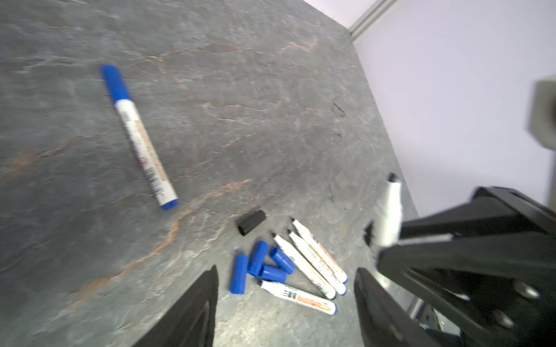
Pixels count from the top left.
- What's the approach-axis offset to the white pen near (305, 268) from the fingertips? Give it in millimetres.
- The forward offset of the white pen near (305, 268) from the gripper's fingertips along the tool axis is 109 mm.
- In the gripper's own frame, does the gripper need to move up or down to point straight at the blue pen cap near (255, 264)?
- To aim directly at the blue pen cap near (255, 264), the end effector must shift, in its own frame, down.
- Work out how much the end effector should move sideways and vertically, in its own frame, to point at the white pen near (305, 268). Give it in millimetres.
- To line the gripper up with the white pen near (305, 268) in its own frame, it should move 33 mm to the right and 128 mm down.
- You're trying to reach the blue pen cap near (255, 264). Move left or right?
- Measured against the claw, the blue pen cap near (255, 264) lies left.
